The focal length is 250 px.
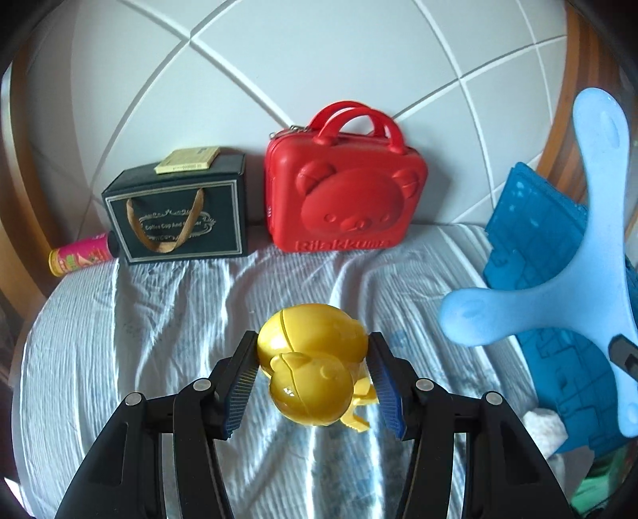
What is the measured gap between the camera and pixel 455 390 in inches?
12.27

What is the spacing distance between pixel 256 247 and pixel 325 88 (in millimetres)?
352

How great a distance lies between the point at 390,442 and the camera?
25.7 centimetres

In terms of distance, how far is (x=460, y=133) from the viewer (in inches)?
18.64

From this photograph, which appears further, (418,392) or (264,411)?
(264,411)

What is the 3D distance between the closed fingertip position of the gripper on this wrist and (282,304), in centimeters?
27.5

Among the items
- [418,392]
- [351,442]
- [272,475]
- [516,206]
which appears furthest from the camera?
[516,206]

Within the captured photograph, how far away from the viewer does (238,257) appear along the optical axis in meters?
0.464

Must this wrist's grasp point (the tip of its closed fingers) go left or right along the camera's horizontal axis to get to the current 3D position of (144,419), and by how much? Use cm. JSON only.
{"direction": "left", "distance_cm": 5.9}

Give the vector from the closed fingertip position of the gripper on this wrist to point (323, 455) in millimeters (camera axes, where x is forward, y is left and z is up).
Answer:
(112, -11, -189)

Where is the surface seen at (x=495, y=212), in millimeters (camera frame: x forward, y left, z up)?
(428, -402, 135)

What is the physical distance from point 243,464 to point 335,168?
0.421 m

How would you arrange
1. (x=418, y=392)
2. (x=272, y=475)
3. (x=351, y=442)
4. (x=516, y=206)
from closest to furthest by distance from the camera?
1. (x=418, y=392)
2. (x=272, y=475)
3. (x=351, y=442)
4. (x=516, y=206)

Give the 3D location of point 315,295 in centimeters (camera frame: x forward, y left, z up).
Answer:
(42.2, -0.2, -3.9)

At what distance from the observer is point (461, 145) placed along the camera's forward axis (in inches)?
19.70

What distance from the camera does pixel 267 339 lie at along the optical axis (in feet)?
0.345

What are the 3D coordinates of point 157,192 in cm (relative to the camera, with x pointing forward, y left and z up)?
(32.7, 25.7, 13.1)

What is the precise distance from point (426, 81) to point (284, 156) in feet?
1.246

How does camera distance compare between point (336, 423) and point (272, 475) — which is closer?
point (272, 475)

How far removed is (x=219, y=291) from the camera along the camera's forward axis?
15.89 inches

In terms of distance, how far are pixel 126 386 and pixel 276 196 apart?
14.90 inches

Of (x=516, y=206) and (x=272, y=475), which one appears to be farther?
(x=516, y=206)

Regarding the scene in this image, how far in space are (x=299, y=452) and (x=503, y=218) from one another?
1.839 ft

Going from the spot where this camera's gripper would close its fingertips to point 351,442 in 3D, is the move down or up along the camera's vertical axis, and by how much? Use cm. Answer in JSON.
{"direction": "down", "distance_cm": 18.2}

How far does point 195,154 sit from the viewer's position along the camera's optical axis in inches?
14.72

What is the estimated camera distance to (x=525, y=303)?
0.472ft

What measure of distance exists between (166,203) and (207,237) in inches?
4.01
